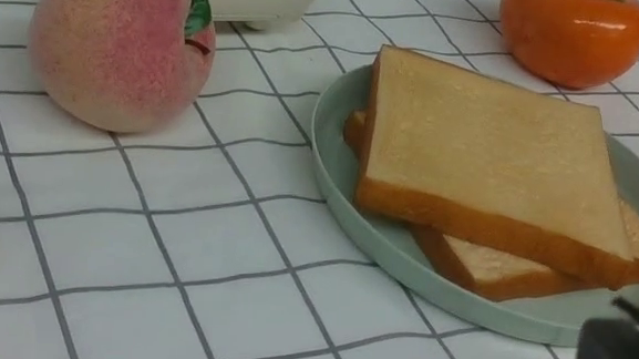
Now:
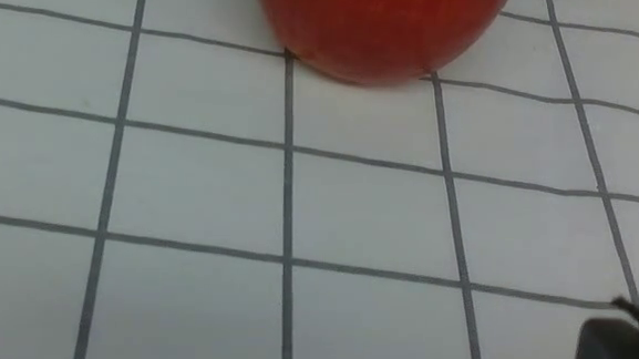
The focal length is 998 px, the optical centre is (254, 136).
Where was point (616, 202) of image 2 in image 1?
out of view
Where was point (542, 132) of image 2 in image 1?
[21, 335]
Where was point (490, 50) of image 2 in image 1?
out of view
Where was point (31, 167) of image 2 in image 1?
out of view
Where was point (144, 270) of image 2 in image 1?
out of view
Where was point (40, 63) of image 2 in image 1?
out of view
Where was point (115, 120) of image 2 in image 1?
out of view
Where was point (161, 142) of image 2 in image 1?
out of view
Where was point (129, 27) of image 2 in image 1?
out of view
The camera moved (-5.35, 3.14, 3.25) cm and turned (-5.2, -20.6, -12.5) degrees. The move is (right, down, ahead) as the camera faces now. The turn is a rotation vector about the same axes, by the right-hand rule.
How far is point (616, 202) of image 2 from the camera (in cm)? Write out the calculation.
Match in image 1: out of view, so can't triangulate
Depth: about 29.3 cm
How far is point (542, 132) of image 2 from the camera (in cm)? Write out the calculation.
Match in image 1: (21, 335)
Lens distortion: small
Without the rotation = (21, 335) rotated by (5.2, 20.6, 12.5) degrees = (356, 224)
Shift in x = 356 - 542 = -186 px
Pixels from centre = 356 - 254 = 102 px
Depth = (focal length * move right - pixels from centre * move ahead) / shift = (998 * (-5.35) - 102 * 3.25) / (-186) = (-5339.3 - 331.5) / (-186) = -5670.8 / (-186) = 30.5 cm
